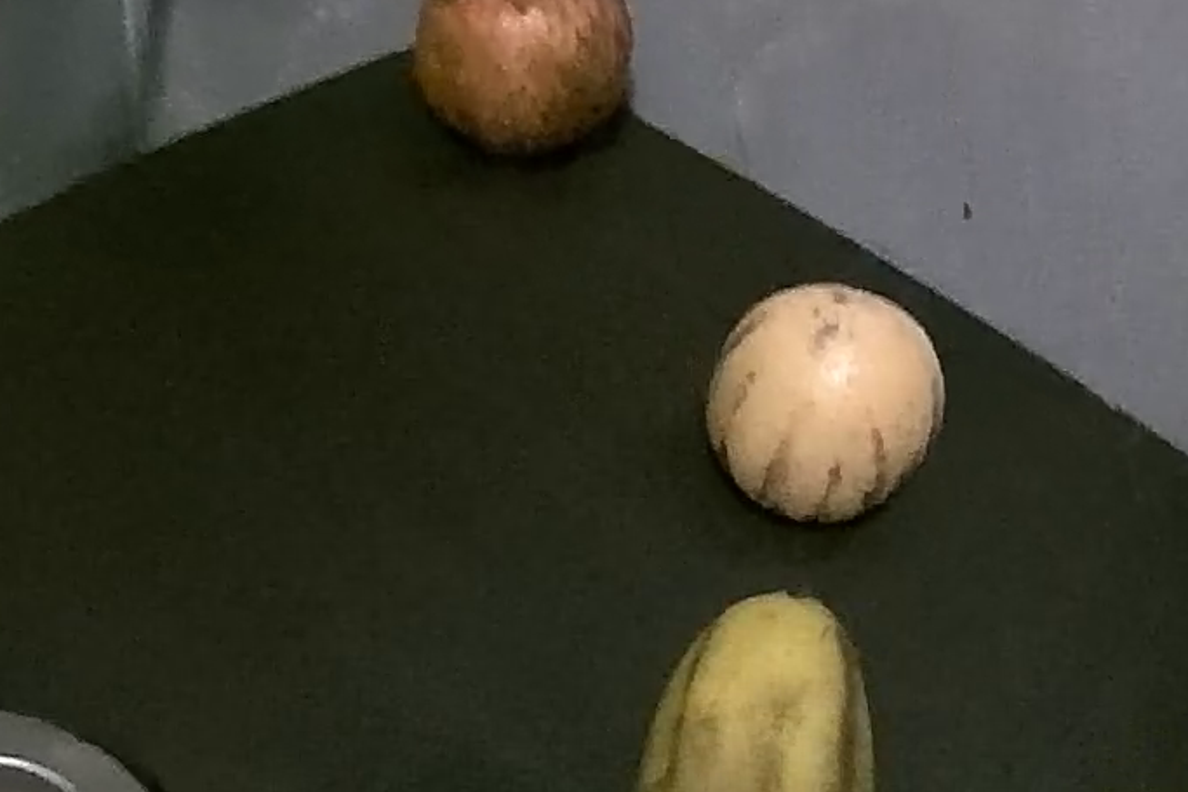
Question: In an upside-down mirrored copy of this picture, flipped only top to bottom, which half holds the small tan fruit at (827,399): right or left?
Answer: Right

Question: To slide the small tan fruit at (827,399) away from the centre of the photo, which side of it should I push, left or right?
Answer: Left

